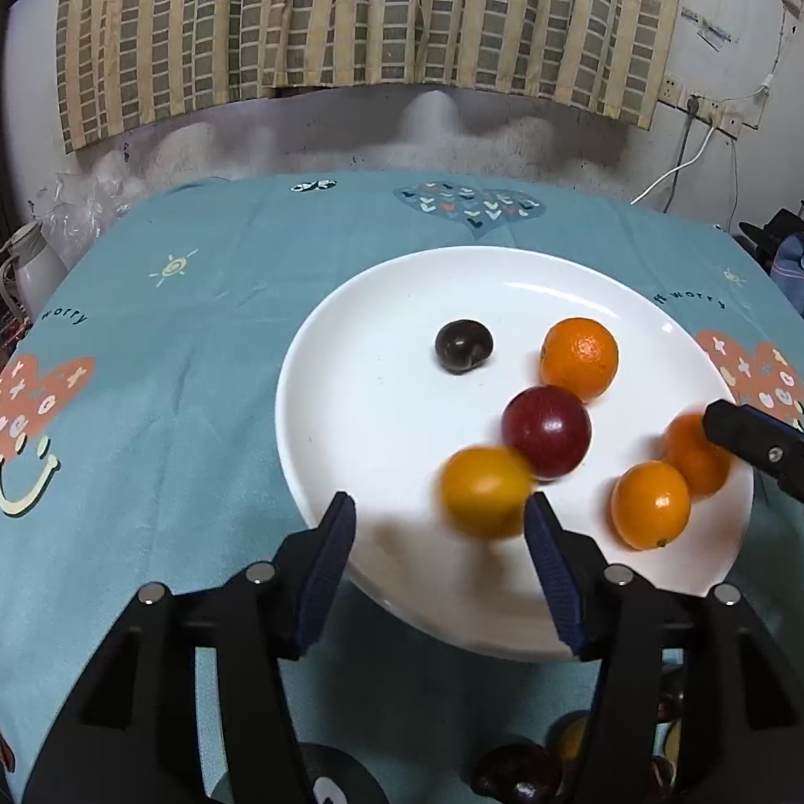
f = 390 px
the small orange located at [651, 505] z-depth: 5.4 inches
the dark plum located at [464, 346] grasp width: 1.3 inches
nearer item, the white oval plate vs the blurred orange located at [694, 454]: The blurred orange
Euclidean distance the red plum located at [547, 432] to the dark plum located at [464, 346]: 2.8 inches
the yellow-orange fruit-the dark plum located at [464, 346] closer to camera: The yellow-orange fruit
